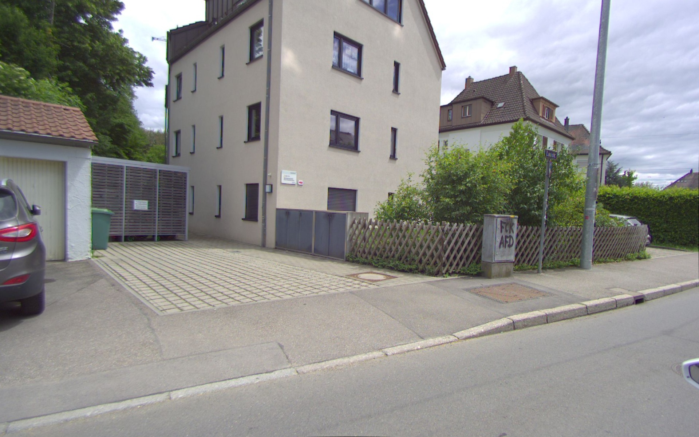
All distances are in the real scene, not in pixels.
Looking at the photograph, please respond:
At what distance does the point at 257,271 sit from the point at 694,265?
43.8 ft

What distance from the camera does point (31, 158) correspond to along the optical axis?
7.45 m

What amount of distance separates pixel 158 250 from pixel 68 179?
2.86 metres

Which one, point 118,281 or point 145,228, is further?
point 145,228

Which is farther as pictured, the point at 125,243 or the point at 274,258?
the point at 125,243

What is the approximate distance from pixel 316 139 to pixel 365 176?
2.82m

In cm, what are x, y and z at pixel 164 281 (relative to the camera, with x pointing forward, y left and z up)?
(631, 330, -103)

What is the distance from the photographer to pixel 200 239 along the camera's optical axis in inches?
506

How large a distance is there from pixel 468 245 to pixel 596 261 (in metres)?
5.36

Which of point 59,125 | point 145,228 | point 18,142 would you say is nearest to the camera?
point 18,142

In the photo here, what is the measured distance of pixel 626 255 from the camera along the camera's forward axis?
1197 centimetres

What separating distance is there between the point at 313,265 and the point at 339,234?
1.50 metres

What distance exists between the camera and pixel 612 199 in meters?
18.9

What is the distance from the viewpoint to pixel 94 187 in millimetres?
10800

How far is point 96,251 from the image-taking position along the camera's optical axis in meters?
8.70

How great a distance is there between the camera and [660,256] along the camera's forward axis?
12303mm

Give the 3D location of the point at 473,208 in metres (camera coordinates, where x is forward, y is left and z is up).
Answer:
(8.56, -2.91, 0.28)

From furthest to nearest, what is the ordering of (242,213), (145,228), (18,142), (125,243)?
(242,213)
(145,228)
(125,243)
(18,142)

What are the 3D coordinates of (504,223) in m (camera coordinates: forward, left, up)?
(7.71, -3.28, -0.05)

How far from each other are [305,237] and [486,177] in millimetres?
5254

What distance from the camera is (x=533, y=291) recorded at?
21.9 feet

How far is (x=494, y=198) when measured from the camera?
8.46 metres

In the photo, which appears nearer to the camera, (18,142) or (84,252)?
(18,142)
